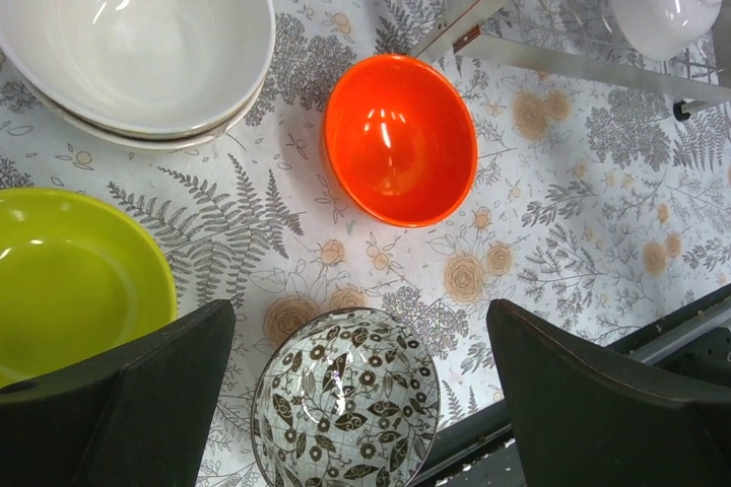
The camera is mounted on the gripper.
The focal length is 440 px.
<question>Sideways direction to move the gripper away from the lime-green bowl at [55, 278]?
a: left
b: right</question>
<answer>b</answer>
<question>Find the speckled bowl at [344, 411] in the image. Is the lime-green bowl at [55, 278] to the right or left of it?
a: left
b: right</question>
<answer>a</answer>
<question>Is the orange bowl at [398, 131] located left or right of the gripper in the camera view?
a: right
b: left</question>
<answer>a</answer>
